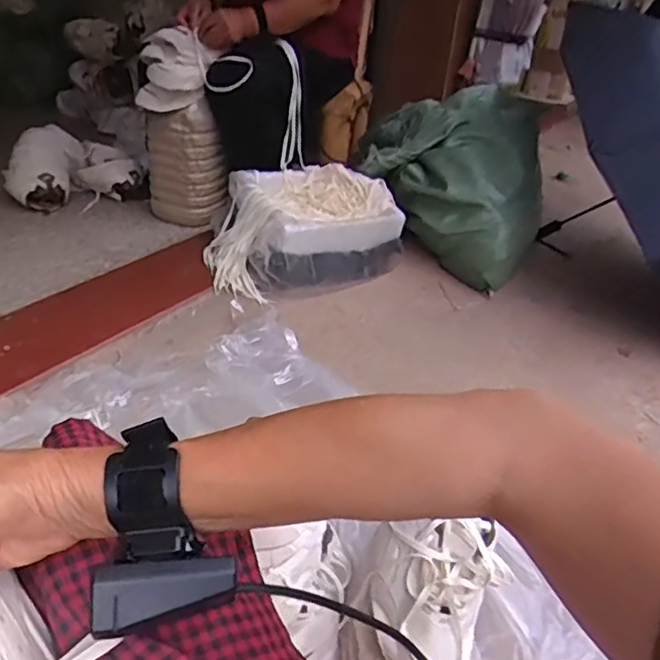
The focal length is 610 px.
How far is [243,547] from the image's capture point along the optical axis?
410 millimetres

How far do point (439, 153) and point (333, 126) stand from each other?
0.921 feet

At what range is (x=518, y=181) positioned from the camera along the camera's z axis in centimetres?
136.3

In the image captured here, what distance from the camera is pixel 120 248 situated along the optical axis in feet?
4.544

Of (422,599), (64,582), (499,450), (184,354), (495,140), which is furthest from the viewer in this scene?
(495,140)

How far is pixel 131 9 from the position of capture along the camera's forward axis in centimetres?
212.2

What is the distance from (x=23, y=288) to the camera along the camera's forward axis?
1218mm

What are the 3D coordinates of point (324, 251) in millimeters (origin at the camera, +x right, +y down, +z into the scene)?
(-12, -170, 1315)

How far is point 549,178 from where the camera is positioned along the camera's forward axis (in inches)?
88.09

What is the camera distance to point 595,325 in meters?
1.526

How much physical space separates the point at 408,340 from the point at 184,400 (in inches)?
19.40

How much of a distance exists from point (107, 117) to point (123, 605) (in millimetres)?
2167

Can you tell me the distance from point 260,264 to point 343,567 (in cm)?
69.3

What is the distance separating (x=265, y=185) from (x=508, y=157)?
0.552 meters

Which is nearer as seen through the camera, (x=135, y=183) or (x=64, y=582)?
(x=64, y=582)

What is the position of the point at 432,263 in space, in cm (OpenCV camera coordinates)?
(24.9, -16.2, 148.2)

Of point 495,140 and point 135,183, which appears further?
point 135,183

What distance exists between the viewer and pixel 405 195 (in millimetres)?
1510

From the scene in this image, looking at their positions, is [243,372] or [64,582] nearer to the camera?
[64,582]

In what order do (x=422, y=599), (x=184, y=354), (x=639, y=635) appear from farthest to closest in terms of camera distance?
(x=184, y=354) > (x=422, y=599) > (x=639, y=635)

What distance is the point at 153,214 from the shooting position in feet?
4.991

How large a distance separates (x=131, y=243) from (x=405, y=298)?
2.118 ft

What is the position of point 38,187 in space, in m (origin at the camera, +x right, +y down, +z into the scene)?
(-0.706, -0.346, 1.475)
